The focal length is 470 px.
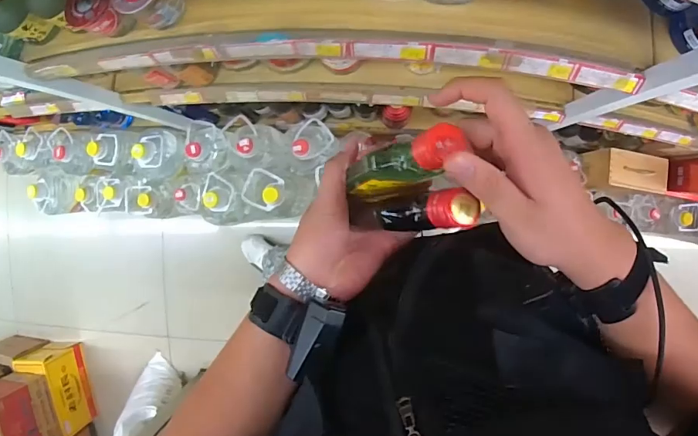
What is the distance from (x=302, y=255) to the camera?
15.58 inches

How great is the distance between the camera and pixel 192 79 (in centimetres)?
79.2

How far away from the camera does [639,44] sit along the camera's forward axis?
1.632 feet

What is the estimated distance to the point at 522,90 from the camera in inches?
31.14

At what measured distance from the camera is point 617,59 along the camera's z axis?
19.79 inches

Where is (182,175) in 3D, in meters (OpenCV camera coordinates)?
(-0.486, -0.131, 1.328)

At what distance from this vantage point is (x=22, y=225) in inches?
61.93

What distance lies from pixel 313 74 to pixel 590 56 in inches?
18.46

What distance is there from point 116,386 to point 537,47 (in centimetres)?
170.9

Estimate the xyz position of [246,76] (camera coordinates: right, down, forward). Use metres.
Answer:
(-0.189, -0.261, 0.826)

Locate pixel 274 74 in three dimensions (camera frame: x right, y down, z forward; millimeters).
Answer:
(-135, -257, 813)

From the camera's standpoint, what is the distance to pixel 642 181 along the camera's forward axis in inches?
41.47

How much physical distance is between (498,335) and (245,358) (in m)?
0.218

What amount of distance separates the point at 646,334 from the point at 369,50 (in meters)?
0.430

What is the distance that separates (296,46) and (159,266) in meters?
1.190

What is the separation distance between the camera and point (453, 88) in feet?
0.974

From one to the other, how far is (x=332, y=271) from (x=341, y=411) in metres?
0.128

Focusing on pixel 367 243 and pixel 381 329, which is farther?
pixel 367 243

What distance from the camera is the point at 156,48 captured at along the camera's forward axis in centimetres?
55.0
